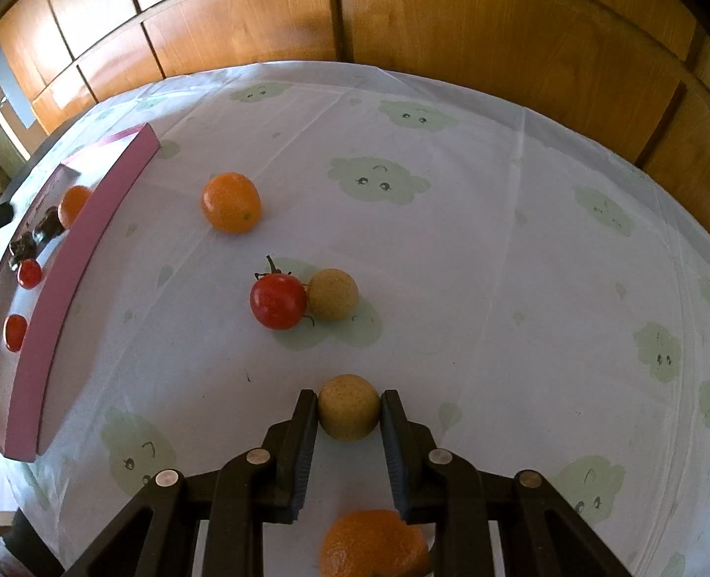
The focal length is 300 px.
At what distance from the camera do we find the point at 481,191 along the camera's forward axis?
0.179m

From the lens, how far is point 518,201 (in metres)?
0.176

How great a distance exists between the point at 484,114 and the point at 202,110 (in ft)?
0.917

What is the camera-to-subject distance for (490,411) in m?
0.118

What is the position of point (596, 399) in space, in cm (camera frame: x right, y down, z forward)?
(13.0, 5.5, 11.5)

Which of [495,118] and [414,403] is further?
[495,118]

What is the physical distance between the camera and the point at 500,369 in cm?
12.7

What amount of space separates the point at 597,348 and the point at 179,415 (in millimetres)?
224

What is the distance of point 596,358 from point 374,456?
0.431ft

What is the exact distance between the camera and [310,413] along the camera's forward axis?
9.8 centimetres

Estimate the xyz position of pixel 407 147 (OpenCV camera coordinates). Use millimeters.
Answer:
(38, -102, 201)

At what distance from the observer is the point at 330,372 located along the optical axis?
0.427 feet

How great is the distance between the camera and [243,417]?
120 millimetres

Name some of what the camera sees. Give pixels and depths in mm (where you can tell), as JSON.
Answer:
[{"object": "leafy orange", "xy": [374, 556], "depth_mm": 68}, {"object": "stemmed tomato", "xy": [278, 302], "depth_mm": 126}, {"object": "tan round fruit", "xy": [348, 408], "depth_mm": 106}, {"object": "box", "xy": [65, 273]}]

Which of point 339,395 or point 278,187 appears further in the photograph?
point 278,187

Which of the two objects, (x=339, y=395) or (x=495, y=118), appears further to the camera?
(x=495, y=118)

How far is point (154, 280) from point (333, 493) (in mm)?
154

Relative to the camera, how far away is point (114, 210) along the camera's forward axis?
18.5cm
